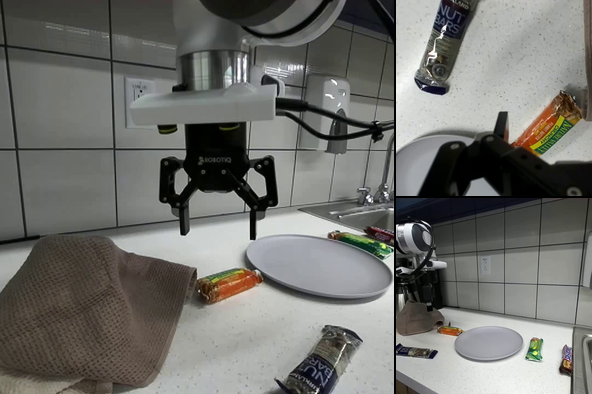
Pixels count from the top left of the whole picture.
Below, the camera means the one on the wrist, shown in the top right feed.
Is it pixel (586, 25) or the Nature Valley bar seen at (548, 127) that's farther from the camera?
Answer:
The Nature Valley bar seen at (548, 127)
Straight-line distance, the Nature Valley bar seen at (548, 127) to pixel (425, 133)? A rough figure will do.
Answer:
20 cm
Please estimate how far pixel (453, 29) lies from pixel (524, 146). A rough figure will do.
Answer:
18 cm
